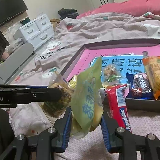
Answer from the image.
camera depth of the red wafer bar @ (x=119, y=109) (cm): 13.7
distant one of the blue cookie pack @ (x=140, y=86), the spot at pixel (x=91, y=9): spot at pixel (x=91, y=9)
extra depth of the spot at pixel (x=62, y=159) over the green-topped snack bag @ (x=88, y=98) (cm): 4.7
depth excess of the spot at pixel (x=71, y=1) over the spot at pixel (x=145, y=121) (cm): 205.9
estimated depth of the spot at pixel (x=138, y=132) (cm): 13.3
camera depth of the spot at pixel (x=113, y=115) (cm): 14.0
